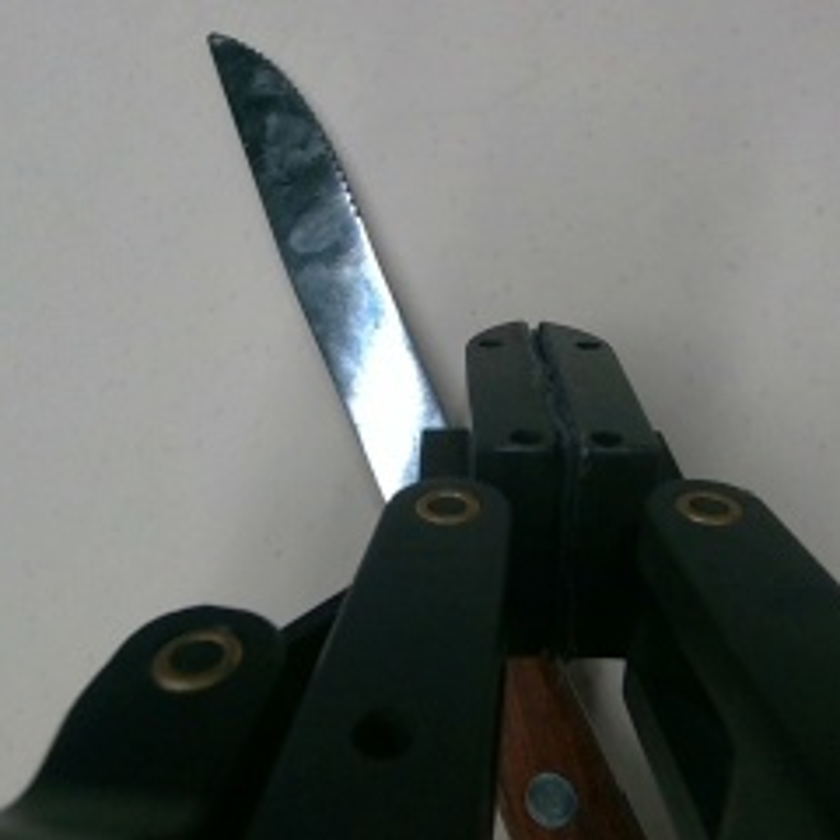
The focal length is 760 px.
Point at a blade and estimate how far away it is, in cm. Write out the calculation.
Location: (341, 292)
Edge pixels: (289, 270), (367, 238)
Span in the image = √((367 − 289)² + (270 − 238)²) = 84 px
Real span ≈ 1.4 cm
Distance from the camera = focal length × real span ÷ span in the image = 760 × 1.4 ÷ 84 = 12.7 cm
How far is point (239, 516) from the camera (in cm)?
11.8
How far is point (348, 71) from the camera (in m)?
0.14
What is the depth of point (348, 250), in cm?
12.4
